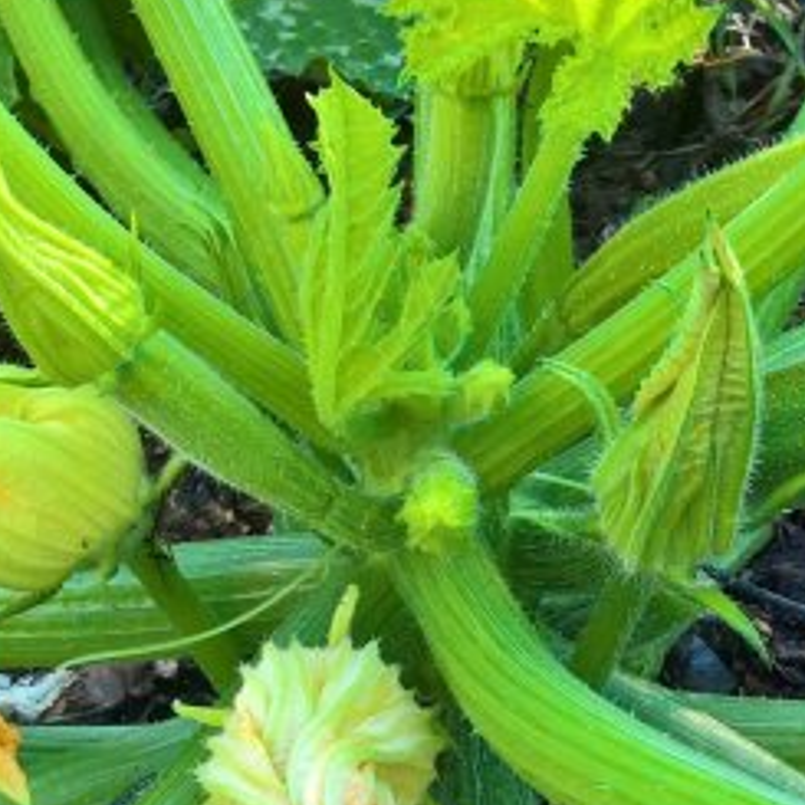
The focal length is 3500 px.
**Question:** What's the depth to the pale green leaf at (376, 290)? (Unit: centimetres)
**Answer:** 70 centimetres.

